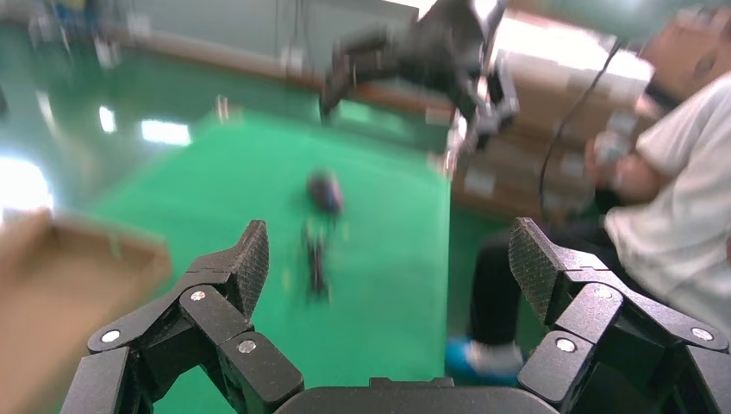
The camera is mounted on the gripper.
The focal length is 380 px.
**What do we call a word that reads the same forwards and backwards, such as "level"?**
A word that reads the same in both directions is called a palindrome.

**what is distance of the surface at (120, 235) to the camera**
42.0 centimeters

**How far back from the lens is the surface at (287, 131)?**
62.5 centimeters

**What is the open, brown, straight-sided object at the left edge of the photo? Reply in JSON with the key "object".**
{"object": "box"}

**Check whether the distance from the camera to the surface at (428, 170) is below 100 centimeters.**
yep

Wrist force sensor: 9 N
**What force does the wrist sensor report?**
9 N

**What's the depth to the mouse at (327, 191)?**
52.5 centimeters

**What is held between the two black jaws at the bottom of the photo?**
Nothing, they're empty

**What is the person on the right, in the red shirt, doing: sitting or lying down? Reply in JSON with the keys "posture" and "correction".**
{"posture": "sitting", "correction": "The shirt is white, not red."}

